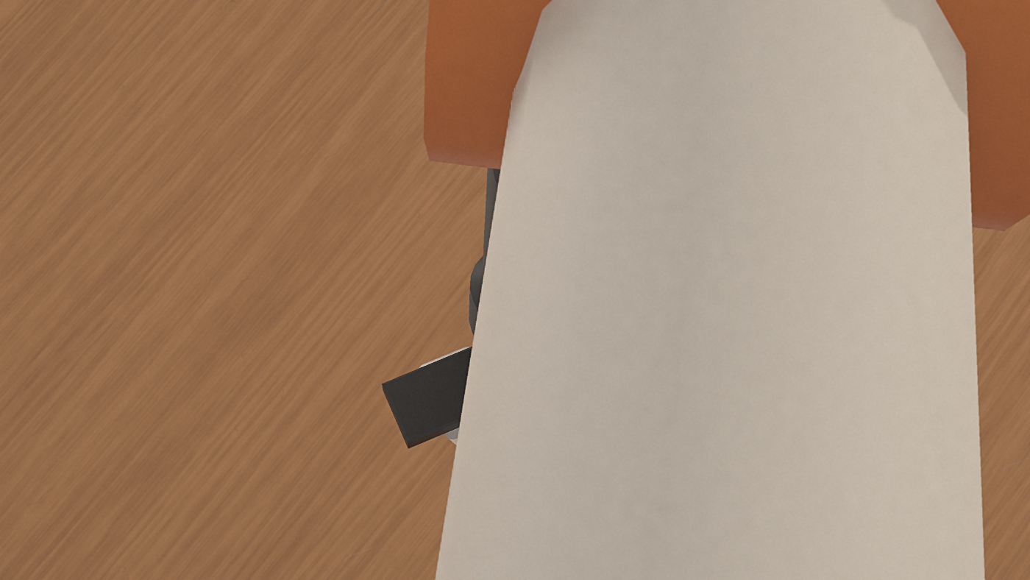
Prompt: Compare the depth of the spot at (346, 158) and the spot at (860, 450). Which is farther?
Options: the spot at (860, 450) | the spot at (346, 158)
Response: the spot at (346, 158)

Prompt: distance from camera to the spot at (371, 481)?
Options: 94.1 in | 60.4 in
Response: 60.4 in

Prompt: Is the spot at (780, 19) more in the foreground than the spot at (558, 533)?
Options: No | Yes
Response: No

